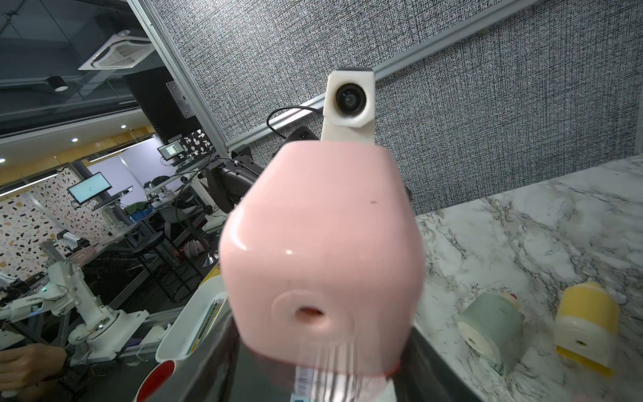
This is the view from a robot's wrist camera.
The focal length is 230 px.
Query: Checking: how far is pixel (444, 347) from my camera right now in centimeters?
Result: 38
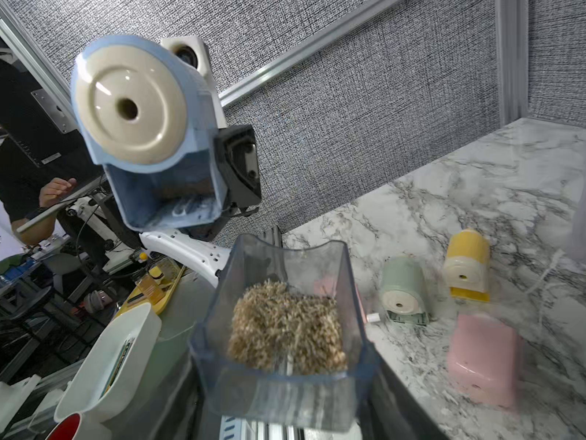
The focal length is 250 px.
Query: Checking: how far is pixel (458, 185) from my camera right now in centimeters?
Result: 59
